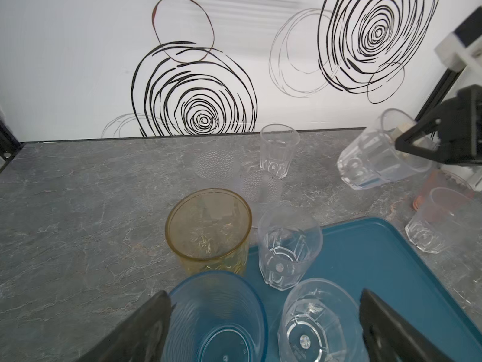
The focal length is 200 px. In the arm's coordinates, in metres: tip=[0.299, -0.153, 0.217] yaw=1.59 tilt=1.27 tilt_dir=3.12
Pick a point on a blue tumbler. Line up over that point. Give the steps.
Blue tumbler: pixel (218, 328)
Where the gripper would land: below the image
Error right in the image ≈ -0.032 m
Error up in the image ≈ 0.035 m
Image right, in the arm's axes = (cos(yaw), sin(yaw)) = (cos(1.59), sin(1.59)) = (-0.019, 1.000)
Image up, in the arm's axes = (-sin(yaw), cos(yaw)) = (-1.000, -0.019)
Move = error right × image right + error up × image up = -0.032 × (-0.019, 1.000) + 0.035 × (-1.000, -0.019) = (-0.034, -0.033) m
Goal = tip + move = (0.299, -0.153) + (-0.034, -0.033) = (0.265, -0.186) m
Length of the move = √((-0.034)² + (-0.033)²) = 0.047 m
Lined up already (within 0.02 m)? 0.047 ≥ 0.02, so no
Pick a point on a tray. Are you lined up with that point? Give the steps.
Tray: pixel (365, 249)
Where the gripper would land: below the image
Error right in the image ≈ 0.207 m
Error up in the image ≈ 0.148 m
Image right, in the arm's axes = (cos(yaw), sin(yaw)) = (cos(1.59), sin(1.59)) = (-0.019, 1.000)
Image up, in the arm's axes = (-sin(yaw), cos(yaw)) = (-1.000, -0.019)
Move = error right × image right + error up × image up = 0.207 × (-0.019, 1.000) + 0.148 × (-1.000, -0.019) = (-0.152, 0.204) m
Goal = tip + move = (0.299, -0.153) + (-0.152, 0.204) = (0.147, 0.051) m
Length of the move = √((-0.152)² + 0.204²) = 0.254 m
Lined up (within 0.02 m)? 0.254 ≥ 0.02, so no
